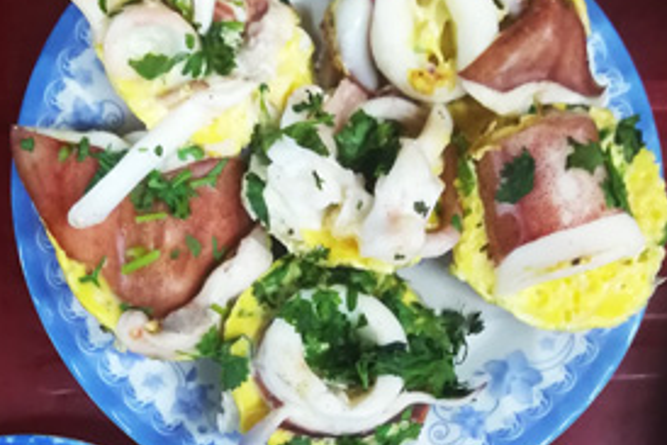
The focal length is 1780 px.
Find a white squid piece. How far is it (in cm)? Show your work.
Pixel: (157, 149)
Edge pixels: (71, 222), (244, 81)
Apparent span = √((244 − 71)² + (222 − 81)²) = 223 px
Real span ≈ 6.6 cm
Distance = focal length × real span ÷ apparent span = 1780 × 6.6 ÷ 223 = 52.7 cm
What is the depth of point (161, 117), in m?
0.533
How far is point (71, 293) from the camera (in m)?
0.555
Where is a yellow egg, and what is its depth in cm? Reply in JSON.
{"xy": [587, 285], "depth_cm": 52.7}
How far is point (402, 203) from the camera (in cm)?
51.6
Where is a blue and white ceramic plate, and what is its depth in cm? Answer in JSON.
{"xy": [188, 395], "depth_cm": 55.7}
